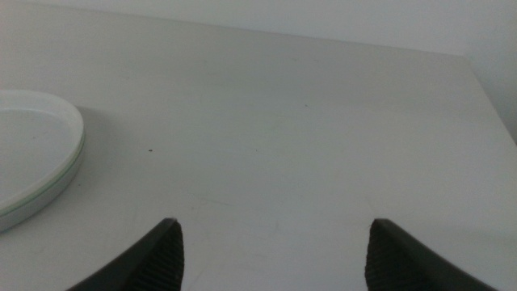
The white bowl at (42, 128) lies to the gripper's left.
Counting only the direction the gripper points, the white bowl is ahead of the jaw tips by 0.241 m.
